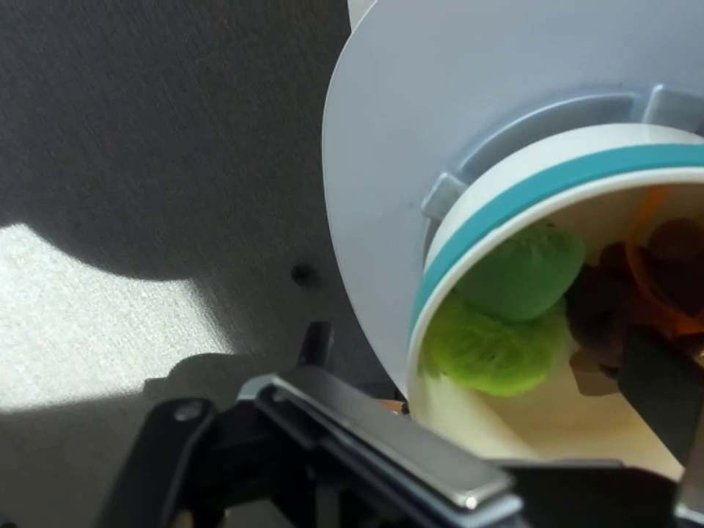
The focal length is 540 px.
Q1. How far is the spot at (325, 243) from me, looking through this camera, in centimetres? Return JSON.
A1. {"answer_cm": 161.3}

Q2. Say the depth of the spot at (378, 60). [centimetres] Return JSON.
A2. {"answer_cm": 18.9}

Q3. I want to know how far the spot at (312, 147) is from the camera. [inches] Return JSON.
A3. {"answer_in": 58.2}

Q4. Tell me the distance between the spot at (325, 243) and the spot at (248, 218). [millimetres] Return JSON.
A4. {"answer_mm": 238}

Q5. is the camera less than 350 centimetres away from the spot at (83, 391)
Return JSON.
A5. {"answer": true}

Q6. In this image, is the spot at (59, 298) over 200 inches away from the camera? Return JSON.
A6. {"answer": false}

